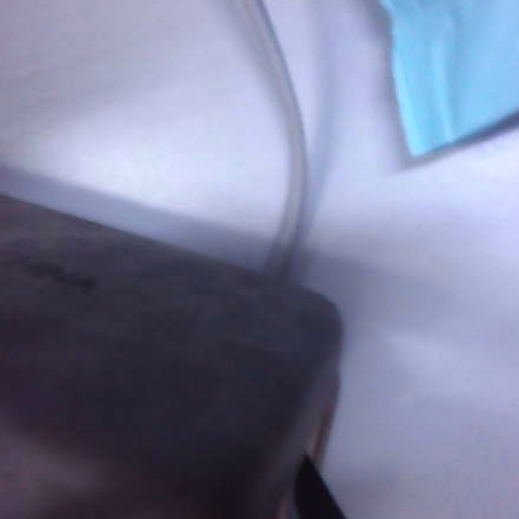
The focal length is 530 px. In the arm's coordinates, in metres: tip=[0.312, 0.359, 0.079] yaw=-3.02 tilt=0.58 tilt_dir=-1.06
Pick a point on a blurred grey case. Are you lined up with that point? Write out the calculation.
Blurred grey case: pixel (101, 357)
Where the gripper would land: (276, 380)
Offset right in the picture ≈ -0.006 m
Offset up in the picture ≈ 0.022 m
Picture right, in the arm's axes = (cos(yaw), sin(yaw)) = (cos(-3.02), sin(-3.02)) = (-0.993, -0.121)
Picture up, in the arm's axes = (-sin(yaw), cos(yaw)) = (0.121, -0.993)
Move = offset right × picture right + offset up × picture up = -0.006 × (-0.993, -0.121) + 0.022 × (0.121, -0.993) = (0.009, -0.021) m
New position = tip + move = (0.312, 0.359) + (0.009, -0.021) = (0.321, 0.338) m
Distance to move = √(0.009² + (-0.021)²) = 0.023 m
Lined up (within 0.02 m)? 0.023 ≥ 0.02, so no
